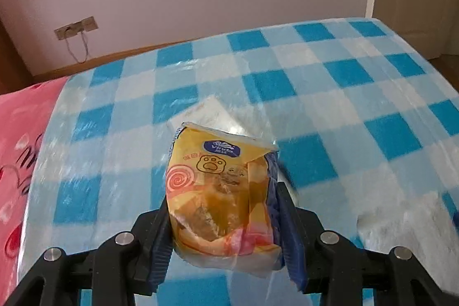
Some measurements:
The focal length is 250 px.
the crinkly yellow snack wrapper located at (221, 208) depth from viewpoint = 93 mm
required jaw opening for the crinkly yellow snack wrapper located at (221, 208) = 42 mm
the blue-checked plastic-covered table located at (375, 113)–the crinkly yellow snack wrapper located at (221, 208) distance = 241 mm
